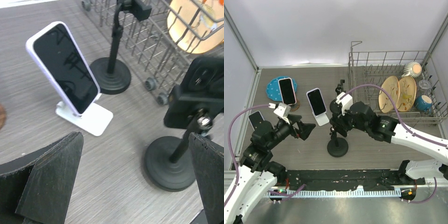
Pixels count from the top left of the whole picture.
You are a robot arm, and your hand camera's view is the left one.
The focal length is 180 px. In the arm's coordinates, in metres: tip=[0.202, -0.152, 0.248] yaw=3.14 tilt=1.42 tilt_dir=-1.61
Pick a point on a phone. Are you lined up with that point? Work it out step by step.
Phone: at (64, 67)
Where the gripper would land if it went straight down: (106, 184)
Gap right in the picture ≈ -0.092 m
Gap up in the picture ≈ 0.150 m
Picture right, in the arm's axes = (cos(yaw), sin(yaw)) = (cos(3.14), sin(3.14)) = (-1.000, 0.002)
Picture up, in the arm's axes = (-sin(yaw), cos(yaw)) = (-0.002, -1.000)
Move = gap right × picture right + gap up × picture up = -0.092 × (-1.000, 0.002) + 0.150 × (-0.002, -1.000) = (0.092, -0.150) m
New position = tip + move = (0.202, -0.152) + (0.092, -0.150) = (0.294, -0.302) m
Length of the move = √(0.092² + (-0.150)²) = 0.176 m
Lined up (within 0.02 m)? 0.176 ≥ 0.02, so no
